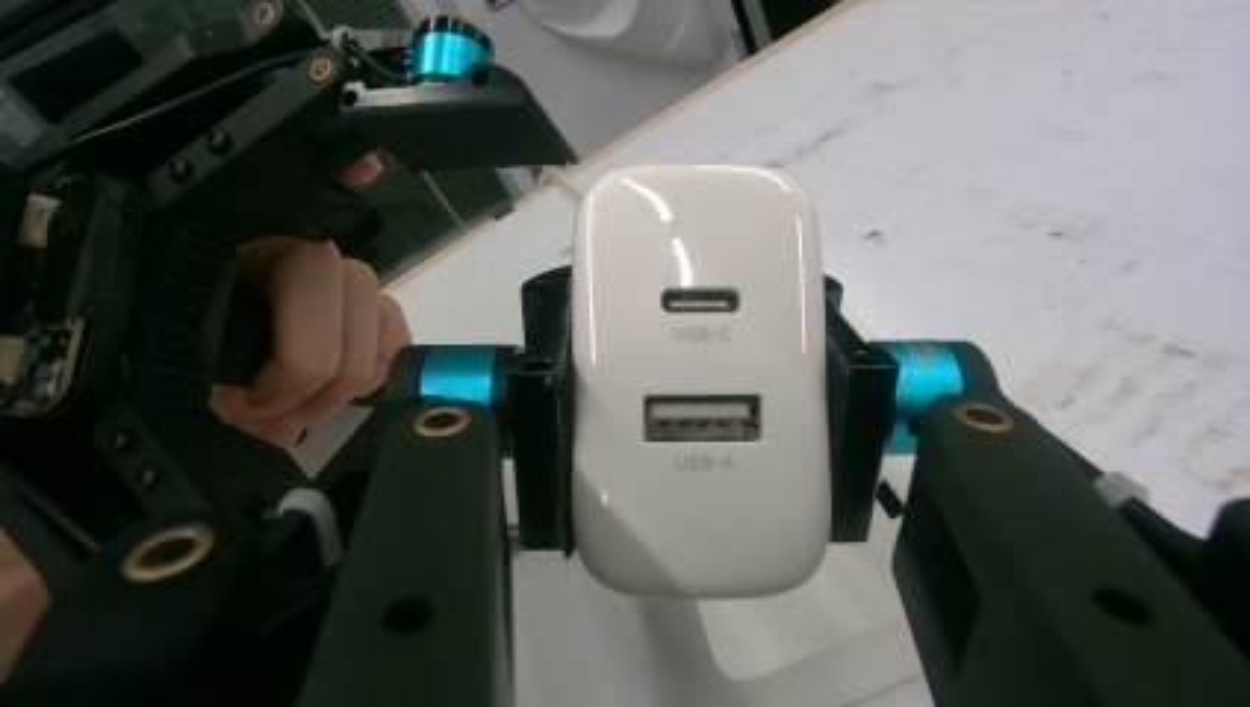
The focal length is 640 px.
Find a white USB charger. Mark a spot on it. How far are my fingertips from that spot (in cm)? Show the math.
Where the fingertips would meet: pixel (674, 390), depth ≈ 11.2 cm
White USB charger: pixel (700, 372), depth ≈ 8.8 cm
Ahead = object depth − fingertip depth = 8.8 − 11.2 = -2.4 cm
Right of the fingertips ≈ 0.2 cm
Down from the fingertips ≈ -0.4 cm
Straight-line distance = √(ahead² + right² + down²) = √((-2.4)² + 0.2² + (-0.4)²) = 2.4 cm
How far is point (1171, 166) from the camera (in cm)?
25.5
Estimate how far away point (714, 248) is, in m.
0.091
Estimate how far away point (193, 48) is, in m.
0.126
